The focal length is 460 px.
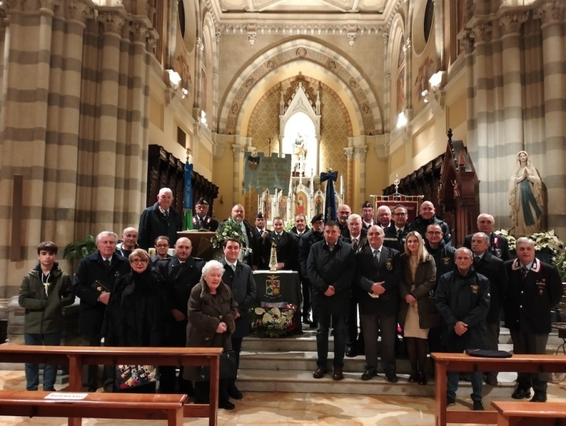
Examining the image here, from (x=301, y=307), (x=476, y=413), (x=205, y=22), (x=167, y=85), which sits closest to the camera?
(x=476, y=413)

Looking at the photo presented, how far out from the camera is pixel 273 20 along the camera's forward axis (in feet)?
57.8

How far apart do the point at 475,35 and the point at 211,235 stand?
6.62 m

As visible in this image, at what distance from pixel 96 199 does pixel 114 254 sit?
3.73 metres

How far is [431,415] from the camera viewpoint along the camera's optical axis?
425 centimetres

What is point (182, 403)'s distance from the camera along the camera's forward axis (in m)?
2.78

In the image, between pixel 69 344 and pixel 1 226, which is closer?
pixel 69 344

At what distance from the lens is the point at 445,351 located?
4.77 m

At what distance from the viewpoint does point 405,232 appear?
5883mm

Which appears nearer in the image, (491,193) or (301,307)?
(301,307)

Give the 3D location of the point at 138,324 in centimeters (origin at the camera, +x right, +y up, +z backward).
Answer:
(-134, -104, -432)

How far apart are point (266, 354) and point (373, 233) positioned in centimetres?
194

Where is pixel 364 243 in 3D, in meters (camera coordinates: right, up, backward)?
(0.94, -0.36, -5.36)

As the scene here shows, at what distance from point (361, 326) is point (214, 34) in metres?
14.8

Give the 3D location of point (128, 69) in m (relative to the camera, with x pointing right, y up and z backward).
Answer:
(-2.95, 2.74, -8.88)

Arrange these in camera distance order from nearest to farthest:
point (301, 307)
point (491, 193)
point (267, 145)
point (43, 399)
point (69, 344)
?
1. point (43, 399)
2. point (69, 344)
3. point (301, 307)
4. point (491, 193)
5. point (267, 145)

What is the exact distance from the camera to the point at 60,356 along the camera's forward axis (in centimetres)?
372

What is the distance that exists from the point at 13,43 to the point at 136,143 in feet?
8.42

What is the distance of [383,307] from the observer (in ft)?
16.2

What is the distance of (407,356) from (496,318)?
3.61 ft

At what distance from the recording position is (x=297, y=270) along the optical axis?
653cm

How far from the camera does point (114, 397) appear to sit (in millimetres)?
2803

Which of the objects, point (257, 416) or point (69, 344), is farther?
point (69, 344)
